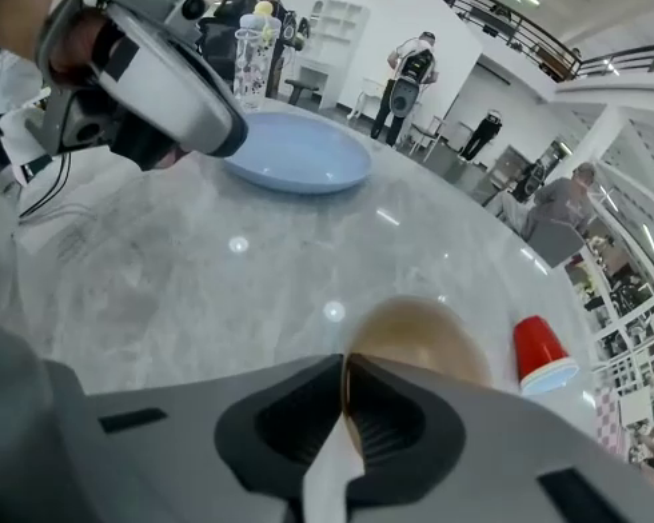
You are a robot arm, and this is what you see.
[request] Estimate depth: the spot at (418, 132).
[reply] 104.8 inches
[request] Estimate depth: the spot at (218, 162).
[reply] 10.3 inches
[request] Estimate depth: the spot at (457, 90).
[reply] 85.7 inches
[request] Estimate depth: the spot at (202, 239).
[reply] 7.2 inches
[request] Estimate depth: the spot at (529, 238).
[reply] 46.0 inches
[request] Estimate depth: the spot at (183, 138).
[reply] 2.8 inches
